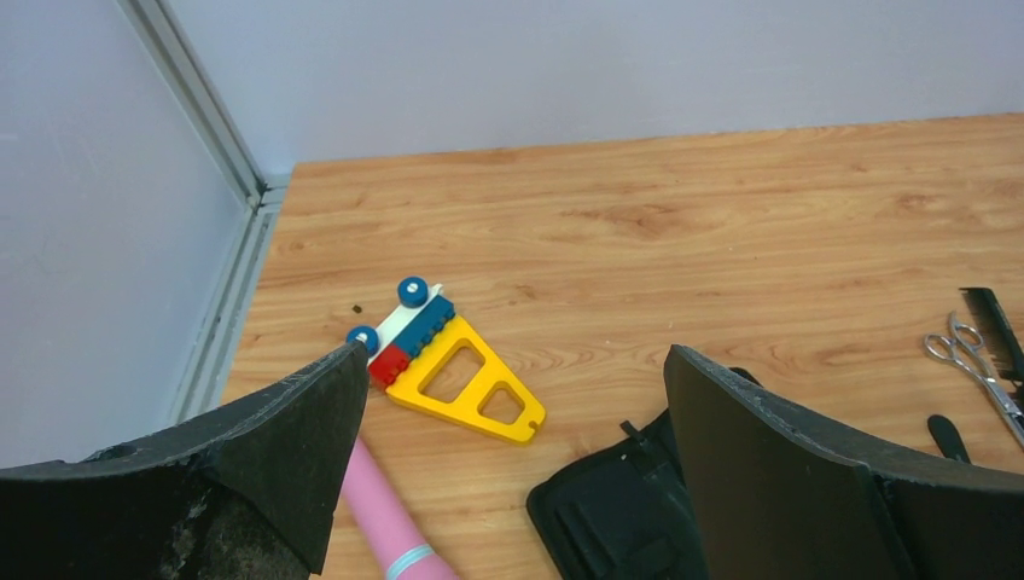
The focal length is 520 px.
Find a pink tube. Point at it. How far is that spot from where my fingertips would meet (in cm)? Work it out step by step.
Where the fingertips would meet: at (516, 356), depth ≈ 14.9 cm
Pink tube: at (407, 558), depth ≈ 35.1 cm
Forward = object depth − fingertip depth = 35.1 − 14.9 = 20.2 cm
Right of the fingertips ≈ -7.5 cm
Down from the fingertips ≈ 16.1 cm
Distance = √(forward² + right² + down²) = √(20.2² + (-7.5)² + 16.1²) = 26.9 cm
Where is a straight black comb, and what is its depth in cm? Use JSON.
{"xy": [979, 296], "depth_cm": 50.4}
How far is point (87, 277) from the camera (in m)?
0.43
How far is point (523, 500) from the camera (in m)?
0.41
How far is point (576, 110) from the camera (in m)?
0.64
